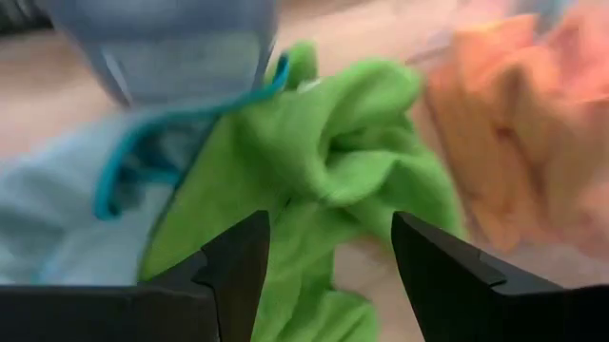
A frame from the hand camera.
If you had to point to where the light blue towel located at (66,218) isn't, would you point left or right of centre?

right

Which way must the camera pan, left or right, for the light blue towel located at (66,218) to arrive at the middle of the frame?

left

